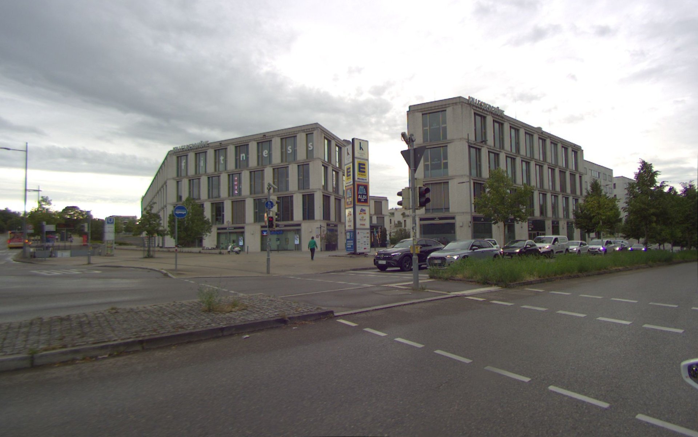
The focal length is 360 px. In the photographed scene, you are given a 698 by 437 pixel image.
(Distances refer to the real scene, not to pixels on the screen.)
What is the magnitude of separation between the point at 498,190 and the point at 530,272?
22491mm

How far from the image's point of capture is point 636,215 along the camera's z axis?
25.2 metres

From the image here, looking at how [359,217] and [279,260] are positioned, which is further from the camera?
[359,217]

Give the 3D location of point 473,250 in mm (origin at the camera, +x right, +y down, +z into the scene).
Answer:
(5501, 1249, 16151)

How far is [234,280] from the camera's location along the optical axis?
38.9ft

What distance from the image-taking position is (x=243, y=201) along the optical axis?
53.1 meters

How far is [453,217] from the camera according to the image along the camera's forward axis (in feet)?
130

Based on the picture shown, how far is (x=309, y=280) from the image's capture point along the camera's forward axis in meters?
11.8

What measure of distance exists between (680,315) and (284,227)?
182ft

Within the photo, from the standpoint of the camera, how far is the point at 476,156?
42528 mm

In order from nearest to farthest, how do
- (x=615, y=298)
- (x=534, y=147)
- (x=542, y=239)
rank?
(x=615, y=298) → (x=542, y=239) → (x=534, y=147)

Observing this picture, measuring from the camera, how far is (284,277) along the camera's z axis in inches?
498

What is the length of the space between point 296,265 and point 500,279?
10.8 m

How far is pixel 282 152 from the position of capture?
166 feet

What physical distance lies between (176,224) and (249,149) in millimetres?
15706

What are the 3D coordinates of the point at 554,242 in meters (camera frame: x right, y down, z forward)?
(16.65, 1.69, 29.43)

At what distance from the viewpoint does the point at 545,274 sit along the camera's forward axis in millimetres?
12337

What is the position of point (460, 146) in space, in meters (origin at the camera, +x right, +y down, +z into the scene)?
(12.02, -7.93, 39.66)

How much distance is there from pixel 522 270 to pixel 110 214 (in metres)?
39.1

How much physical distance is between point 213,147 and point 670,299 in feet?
187

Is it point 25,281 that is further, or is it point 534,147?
point 534,147

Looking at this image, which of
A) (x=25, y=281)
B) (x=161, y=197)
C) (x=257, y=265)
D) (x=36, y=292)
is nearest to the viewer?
(x=36, y=292)

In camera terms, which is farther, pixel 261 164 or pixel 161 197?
pixel 161 197
